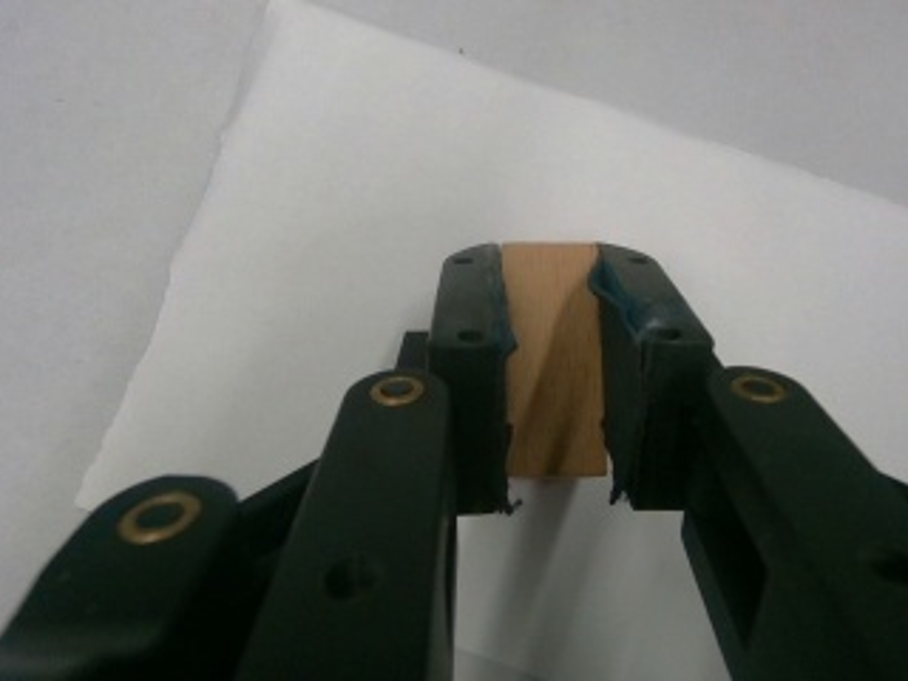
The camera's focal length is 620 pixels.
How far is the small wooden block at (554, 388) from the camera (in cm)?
10.3
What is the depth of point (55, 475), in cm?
10.6
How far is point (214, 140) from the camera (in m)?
0.122
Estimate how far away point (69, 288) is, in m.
0.114
